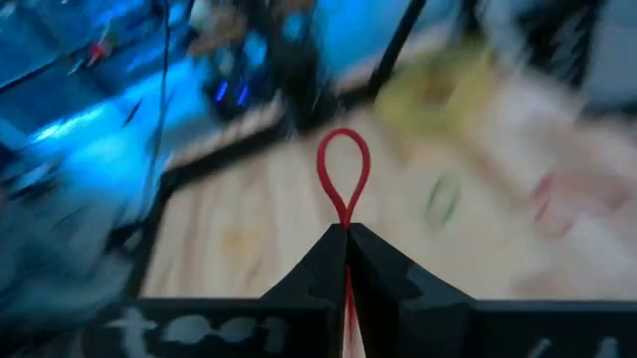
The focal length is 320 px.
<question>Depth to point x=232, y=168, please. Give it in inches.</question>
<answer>26.9 in.</answer>
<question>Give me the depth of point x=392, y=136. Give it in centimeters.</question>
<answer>55.4 cm.</answer>
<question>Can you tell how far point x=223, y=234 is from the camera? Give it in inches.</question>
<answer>21.4 in.</answer>
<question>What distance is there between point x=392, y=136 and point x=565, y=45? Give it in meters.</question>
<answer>0.357 m.</answer>
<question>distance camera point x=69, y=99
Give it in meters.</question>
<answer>3.550 m.</answer>
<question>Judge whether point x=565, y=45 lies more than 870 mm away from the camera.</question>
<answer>No.</answer>
